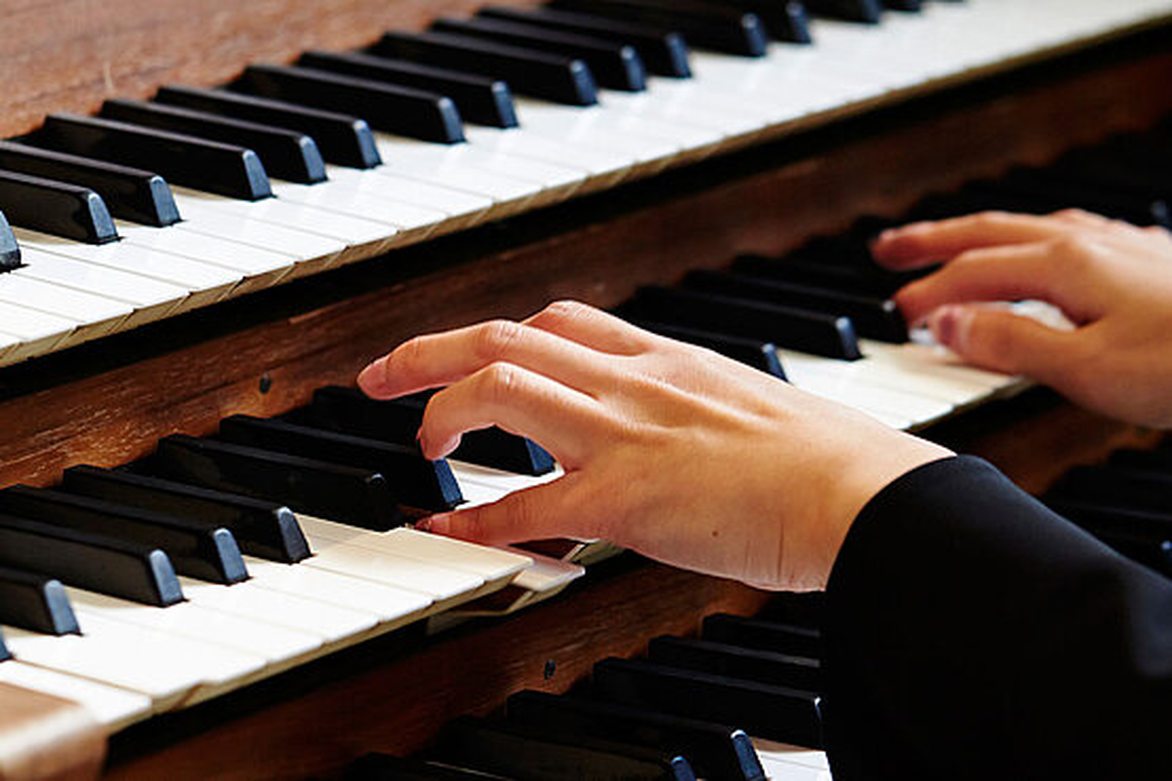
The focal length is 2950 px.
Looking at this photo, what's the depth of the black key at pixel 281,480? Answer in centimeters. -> approx. 87.2 centimeters
